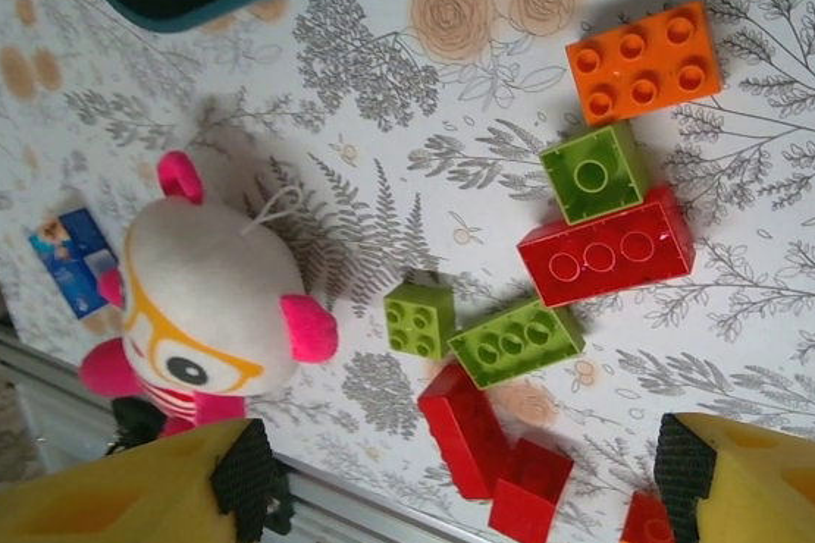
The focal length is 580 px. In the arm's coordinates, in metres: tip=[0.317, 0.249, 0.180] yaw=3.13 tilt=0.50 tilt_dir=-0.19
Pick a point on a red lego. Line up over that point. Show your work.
Red lego: at (638, 245)
Spot straight below the gripper: (643, 198)
Gap right in the image ≈ 0.000 m
Gap up in the image ≈ -0.020 m
Image right, in the arm's axes = (cos(yaw), sin(yaw)) = (cos(3.13), sin(3.13)) = (-1.000, 0.012)
Image up, in the arm's axes = (-sin(yaw), cos(yaw)) = (-0.012, -1.000)
Move = gap right * image right + gap up * image up = 0.000 * (-1.000, 0.012) + (-0.020) * (-0.012, -1.000) = (0.000, 0.020) m
New position = tip + move = (0.317, 0.249) + (0.000, 0.020) = (0.317, 0.269) m
Distance to move = sqrt(0.000^2 + 0.020^2) = 0.02000 m
Lined up before moving (within 0.02 m)? 0.02000 >= 0.02, so no
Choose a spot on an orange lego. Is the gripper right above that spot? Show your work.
Orange lego: at (651, 63)
Spot straight below the gripper: (643, 198)
Gap right in the image ≈ -0.002 m
Gap up in the image ≈ 0.048 m
Image right, in the arm's axes = (cos(yaw), sin(yaw)) = (cos(3.13), sin(3.13)) = (-1.000, 0.012)
Image up, in the arm's axes = (-sin(yaw), cos(yaw)) = (-0.012, -1.000)
Move = gap right * image right + gap up * image up = -0.002 * (-1.000, 0.012) + 0.048 * (-0.012, -1.000) = (0.001, -0.048) m
New position = tip + move = (0.317, 0.249) + (0.001, -0.048) = (0.318, 0.201) m
Distance to move = sqrt(0.001^2 + (-0.048)^2) = 0.048 m
Lined up (within 0.02 m)? 0.048 >= 0.02, so no
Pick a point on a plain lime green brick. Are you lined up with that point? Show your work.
Plain lime green brick: at (419, 311)
Spot straight below the gripper: (643, 198)
Gap right in the image ≈ -0.103 m
Gap up in the image ≈ -0.074 m
Image right, in the arm's axes = (cos(yaw), sin(yaw)) = (cos(3.13), sin(3.13)) = (-1.000, 0.012)
Image up, in the arm's axes = (-sin(yaw), cos(yaw)) = (-0.012, -1.000)
Move = gap right * image right + gap up * image up = -0.103 * (-1.000, 0.012) + (-0.074) * (-0.012, -1.000) = (0.104, 0.073) m
New position = tip + move = (0.317, 0.249) + (0.104, 0.073) = (0.421, 0.322) m
Distance to move = sqrt(0.104^2 + 0.073^2) = 0.127 m
Lined up (within 0.02 m)? 0.127 >= 0.02, so no
